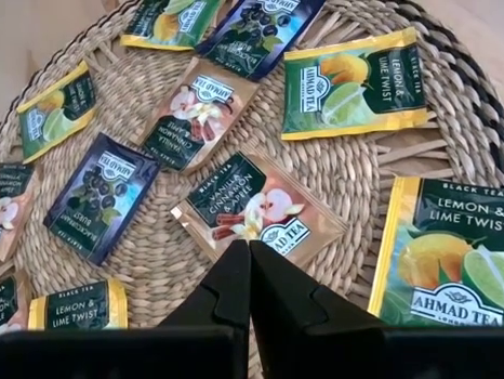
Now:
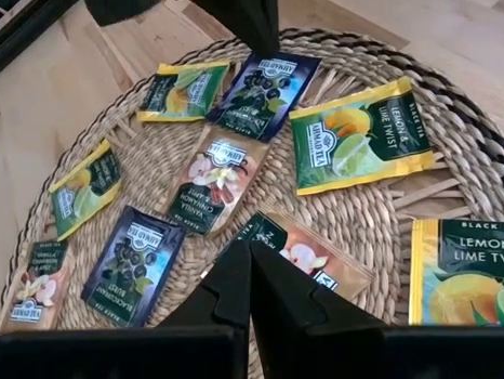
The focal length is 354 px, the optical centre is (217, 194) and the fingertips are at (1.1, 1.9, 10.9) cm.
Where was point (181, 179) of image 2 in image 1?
[161, 111]
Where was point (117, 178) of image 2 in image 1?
[92, 103]
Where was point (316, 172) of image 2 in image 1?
[304, 117]
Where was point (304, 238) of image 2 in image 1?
[282, 184]
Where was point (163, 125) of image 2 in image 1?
[148, 52]
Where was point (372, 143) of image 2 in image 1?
[366, 94]
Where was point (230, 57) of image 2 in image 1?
out of view
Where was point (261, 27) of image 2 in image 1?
out of view
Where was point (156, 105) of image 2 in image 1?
[142, 29]
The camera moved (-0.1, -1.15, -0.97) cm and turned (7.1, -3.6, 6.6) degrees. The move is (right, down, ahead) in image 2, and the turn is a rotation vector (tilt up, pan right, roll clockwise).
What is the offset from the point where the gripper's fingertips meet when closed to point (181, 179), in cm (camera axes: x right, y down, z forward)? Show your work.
In image 1: (161, 111)
Lens distortion: small
Corrected for the turn = (161, 111) rotated by (-7.1, 3.6, -6.6) degrees = (178, 162)
Parallax in y = 162 - 179 = -17 px
Pixels from centre = 162 - 194 = -32 px
Depth = (focal length · move down - pixels from centre · move ahead) / parallax = (354 · (-1.15) - (-32) · (-0.97)) / (-17) = (-407.1 - 31.04) / (-17) = -438.14 / (-17) = 25.8 cm
Right of the camera = (x - centre x) · depth / focal length = (181 - 217) · 25.8 / 354 = -2.6 cm
Down from the camera = (y - centre y) · depth / focal length = (179 - 194) · 25.8 / 354 = -1.1 cm
From the fingertips = (right, down, depth) - fingertips = (-2.6, -1.1, 25.8) - (1.1, 1.9, 10.9) = (-3.7, -3.0, 14.9) cm
Between the fingers? no
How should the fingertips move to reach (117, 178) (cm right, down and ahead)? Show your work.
In image 1: (92, 103)
Lens distortion: small
Corrected for the turn = (92, 103) rotated by (-7.1, 3.6, -6.6) degrees = (112, 163)
Parallax in y = 163 - 178 = -15 px
Pixels from centre = 163 - 194 = -31 px
Depth = (focal length · move down - pixels from centre · move ahead) / parallax = (354 · (-1.15) - (-31) · (-0.97)) / (-15) = (-407.1 - 30.07) / (-15) = -437.17 / (-15) = 29.1 cm
Right of the camera = (x - centre x) · depth / focal length = (117 - 217) · 29.1 / 354 = -8.2 cm
Down from the camera = (y - centre y) · depth / focal length = (178 - 194) · 29.1 / 354 = -1.3 cm
From the fingertips = (right, down, depth) - fingertips = (-8.2, -1.3, 29.1) - (1.1, 1.9, 10.9) = (-9.3, -3.2, 18.2) cm
Between the fingers? no
